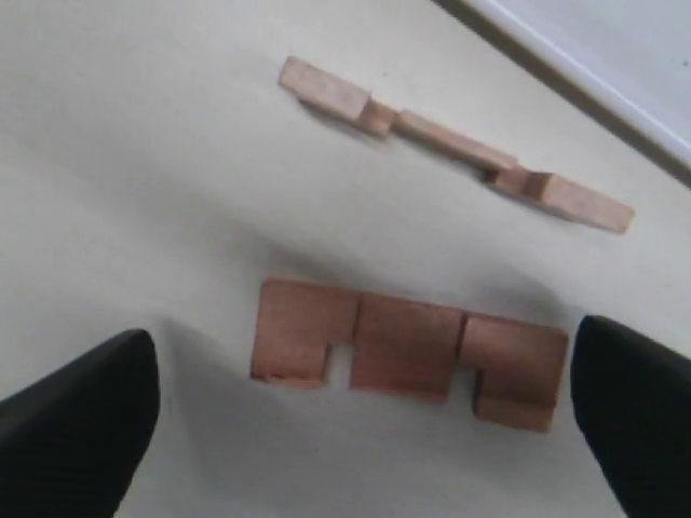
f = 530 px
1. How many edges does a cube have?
Twelve
2. what's the real distance the flat notched stick seen at column 410, row 348 to point column 320, row 203
Roughly is fine.
That's roughly 4 cm.
3. What's the z-distance of the flat notched stick seen at column 410, row 348 from the camera? Roughly is fine.
Depth: 12 cm.
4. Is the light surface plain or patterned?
Mostly plain
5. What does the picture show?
Two reddish-brown notched pieces lie on a pale surface, with dark gripper fingertips at the lower corners and a white edge at the upper right.
